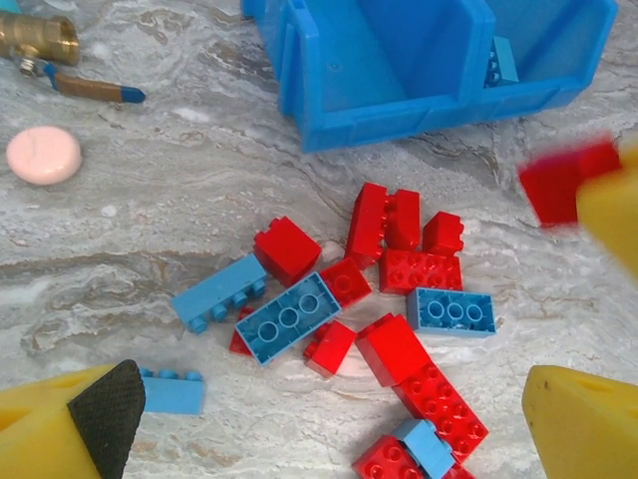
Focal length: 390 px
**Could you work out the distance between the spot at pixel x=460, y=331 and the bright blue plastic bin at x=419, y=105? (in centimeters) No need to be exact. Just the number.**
19

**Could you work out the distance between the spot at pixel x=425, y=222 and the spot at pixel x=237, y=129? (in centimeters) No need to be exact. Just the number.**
19

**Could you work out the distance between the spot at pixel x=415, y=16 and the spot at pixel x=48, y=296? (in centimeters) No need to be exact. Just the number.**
39

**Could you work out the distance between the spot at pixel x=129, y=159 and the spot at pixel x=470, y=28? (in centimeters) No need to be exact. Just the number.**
30

